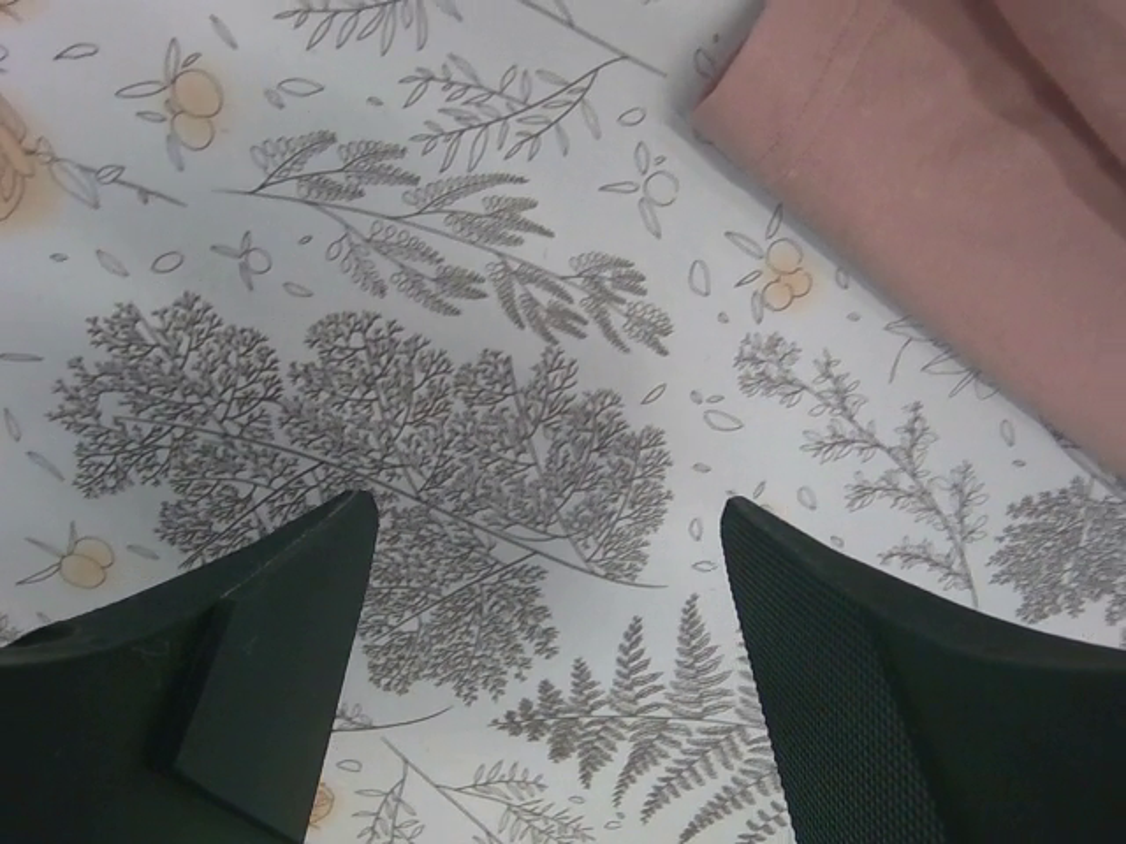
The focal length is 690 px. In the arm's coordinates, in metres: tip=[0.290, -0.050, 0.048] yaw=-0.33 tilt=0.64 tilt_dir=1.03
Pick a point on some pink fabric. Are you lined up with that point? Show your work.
Pink fabric: at (901, 122)
Going straight down, the gripper lands at: (524, 464)
Gap right in the image ≈ 0.092 m
Gap up in the image ≈ 0.086 m
Image right, in the arm's axes = (cos(yaw), sin(yaw)) = (cos(-0.33), sin(-0.33)) = (0.946, -0.324)
Image up, in the arm's axes = (-sin(yaw), cos(yaw)) = (0.324, 0.946)
Move = gap right × image right + gap up × image up = 0.092 × (0.946, -0.324) + 0.086 × (0.324, 0.946) = (0.115, 0.052) m
Goal = tip + move = (0.290, -0.050) + (0.115, 0.052) = (0.405, 0.002) m
Length of the move = √(0.115² + 0.052²) = 0.126 m
Lined up (within 0.02 m)? 0.126 ≥ 0.02, so no
